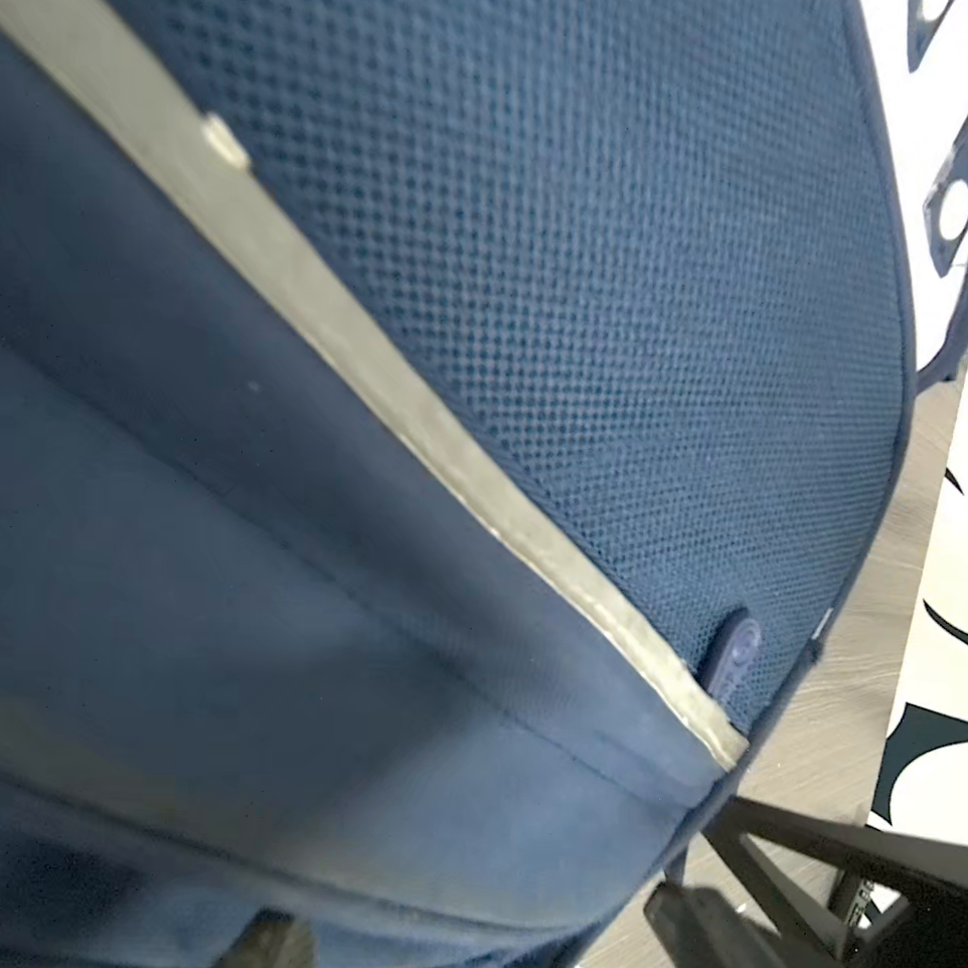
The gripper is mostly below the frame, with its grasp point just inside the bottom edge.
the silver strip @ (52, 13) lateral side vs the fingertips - Left
